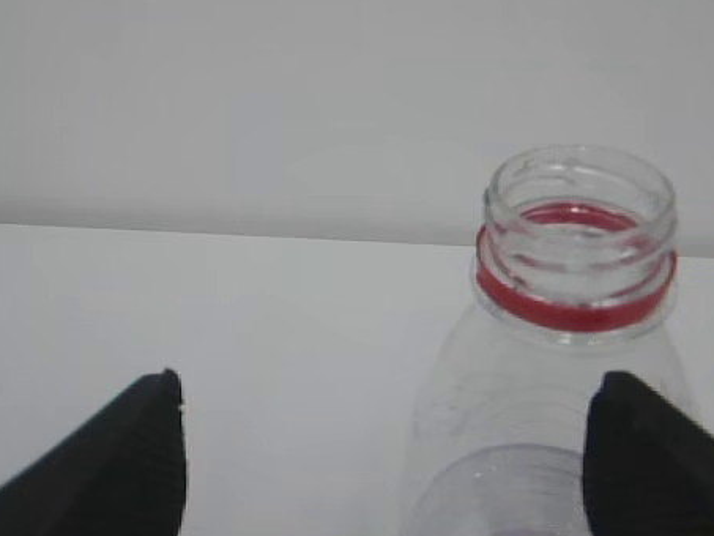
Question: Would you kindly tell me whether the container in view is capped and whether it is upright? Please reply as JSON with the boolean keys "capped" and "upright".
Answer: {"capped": false, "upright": true}

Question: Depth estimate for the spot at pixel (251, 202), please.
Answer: 48.9 cm

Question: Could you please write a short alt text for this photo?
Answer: A clear plastic bottle with a red ring around its neck stands between two dark gripper fingers.

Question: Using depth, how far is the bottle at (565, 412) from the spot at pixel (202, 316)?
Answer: 32.1 cm

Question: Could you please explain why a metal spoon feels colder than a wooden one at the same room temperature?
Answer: Metal conducts heat away from your hand faster than wood does.

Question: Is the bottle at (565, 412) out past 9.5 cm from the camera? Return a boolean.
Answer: true

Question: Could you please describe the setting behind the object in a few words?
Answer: A plain white surface and pale wall

